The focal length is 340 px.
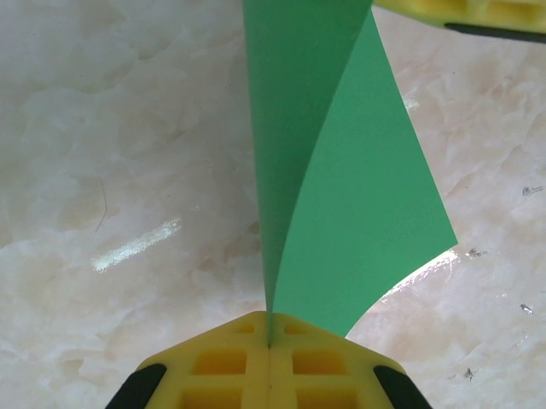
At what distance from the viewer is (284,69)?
165mm

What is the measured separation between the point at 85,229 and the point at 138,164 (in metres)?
0.046

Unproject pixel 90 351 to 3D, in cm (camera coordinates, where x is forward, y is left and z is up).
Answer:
(19.2, 10.3, -8.3)

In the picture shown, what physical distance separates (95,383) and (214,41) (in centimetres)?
20.7

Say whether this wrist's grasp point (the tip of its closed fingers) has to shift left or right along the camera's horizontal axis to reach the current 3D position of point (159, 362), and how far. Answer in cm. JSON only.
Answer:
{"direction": "left", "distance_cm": 2.2}

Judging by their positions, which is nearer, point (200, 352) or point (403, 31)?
point (200, 352)

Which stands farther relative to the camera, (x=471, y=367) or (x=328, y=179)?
(x=471, y=367)

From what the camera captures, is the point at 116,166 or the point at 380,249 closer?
the point at 116,166

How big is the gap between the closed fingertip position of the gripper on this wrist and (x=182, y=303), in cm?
11.6

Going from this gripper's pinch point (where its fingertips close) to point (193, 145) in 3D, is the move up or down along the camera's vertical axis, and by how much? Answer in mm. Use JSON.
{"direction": "up", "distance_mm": 69}

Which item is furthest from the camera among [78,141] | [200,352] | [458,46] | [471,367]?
[471,367]

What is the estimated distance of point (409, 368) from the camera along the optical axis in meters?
0.220

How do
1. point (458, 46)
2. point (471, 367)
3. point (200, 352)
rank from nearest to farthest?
point (200, 352), point (458, 46), point (471, 367)

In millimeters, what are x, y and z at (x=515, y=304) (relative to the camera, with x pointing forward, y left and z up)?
(224, -167, -66)

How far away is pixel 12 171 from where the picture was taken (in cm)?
17.6

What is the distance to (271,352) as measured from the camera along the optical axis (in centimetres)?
6.9

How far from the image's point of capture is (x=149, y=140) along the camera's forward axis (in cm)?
18.3

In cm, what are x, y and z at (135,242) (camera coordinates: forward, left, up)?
(18.8, 7.4, -2.0)

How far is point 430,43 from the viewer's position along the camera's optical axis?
0.197 metres

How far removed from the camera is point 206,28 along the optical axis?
0.180 metres

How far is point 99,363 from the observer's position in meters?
0.194

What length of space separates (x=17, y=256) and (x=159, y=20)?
149mm

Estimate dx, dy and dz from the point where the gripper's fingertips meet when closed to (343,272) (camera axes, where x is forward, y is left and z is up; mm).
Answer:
(108, -45, -5)

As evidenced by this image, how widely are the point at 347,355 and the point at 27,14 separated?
21.4cm

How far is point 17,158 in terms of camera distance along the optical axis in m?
0.176

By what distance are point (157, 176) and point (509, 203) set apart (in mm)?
220

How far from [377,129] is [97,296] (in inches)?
7.36
